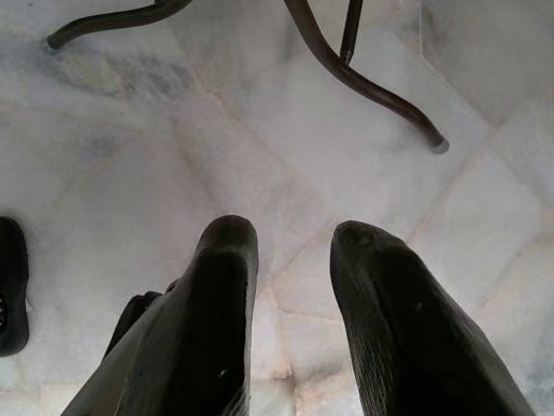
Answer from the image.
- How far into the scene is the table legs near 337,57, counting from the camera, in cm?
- The table legs near 337,57 are at a depth of 53.6 cm.
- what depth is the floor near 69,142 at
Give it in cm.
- The photo places the floor near 69,142 at a depth of 64.2 cm.
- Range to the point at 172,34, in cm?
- The camera depth at the point at 172,34 is 67.7 cm.
